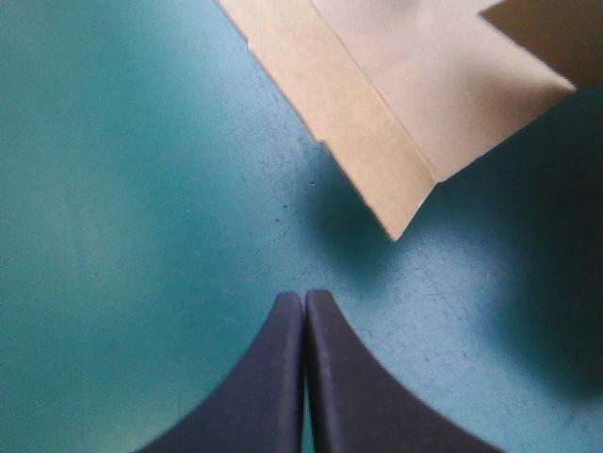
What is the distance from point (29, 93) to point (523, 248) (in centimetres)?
46.0

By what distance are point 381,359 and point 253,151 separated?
0.648ft

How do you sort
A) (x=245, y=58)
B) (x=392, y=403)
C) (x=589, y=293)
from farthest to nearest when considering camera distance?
1. (x=245, y=58)
2. (x=589, y=293)
3. (x=392, y=403)

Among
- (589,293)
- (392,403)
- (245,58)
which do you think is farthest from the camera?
(245,58)

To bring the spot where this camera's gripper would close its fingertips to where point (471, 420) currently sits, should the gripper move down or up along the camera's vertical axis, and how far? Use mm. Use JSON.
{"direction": "down", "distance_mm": 112}

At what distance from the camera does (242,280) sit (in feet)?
1.194

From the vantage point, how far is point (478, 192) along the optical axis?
36.8cm

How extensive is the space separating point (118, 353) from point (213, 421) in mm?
325

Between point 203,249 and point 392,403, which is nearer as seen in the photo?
point 392,403

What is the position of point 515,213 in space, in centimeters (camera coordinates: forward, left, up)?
(35.9, -16.7, -0.8)

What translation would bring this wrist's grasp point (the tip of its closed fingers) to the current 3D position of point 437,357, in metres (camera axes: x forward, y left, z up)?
(0.208, -0.096, -0.076)

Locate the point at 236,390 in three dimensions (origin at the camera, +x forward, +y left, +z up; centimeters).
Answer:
(7.5, 1.0, -3.0)

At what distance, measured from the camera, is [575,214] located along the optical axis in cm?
35.3

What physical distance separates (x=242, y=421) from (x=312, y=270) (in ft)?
0.975

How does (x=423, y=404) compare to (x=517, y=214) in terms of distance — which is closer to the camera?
(x=423, y=404)

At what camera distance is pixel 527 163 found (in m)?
0.372

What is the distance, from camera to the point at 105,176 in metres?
0.412

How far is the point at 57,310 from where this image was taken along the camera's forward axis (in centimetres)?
37.2

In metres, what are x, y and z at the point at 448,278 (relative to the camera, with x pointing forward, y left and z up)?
(0.347, -0.111, -0.056)

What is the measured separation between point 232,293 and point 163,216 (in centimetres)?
9.0

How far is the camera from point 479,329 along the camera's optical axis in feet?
1.088

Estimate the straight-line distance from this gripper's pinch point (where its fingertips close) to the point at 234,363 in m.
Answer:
0.243

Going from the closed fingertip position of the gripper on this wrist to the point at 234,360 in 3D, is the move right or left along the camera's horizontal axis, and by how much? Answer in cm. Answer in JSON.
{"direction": "left", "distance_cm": 4.8}

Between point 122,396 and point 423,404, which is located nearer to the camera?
point 423,404

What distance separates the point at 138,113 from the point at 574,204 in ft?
1.223

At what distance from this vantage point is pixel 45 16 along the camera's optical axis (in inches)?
19.27

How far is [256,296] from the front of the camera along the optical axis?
0.358 meters
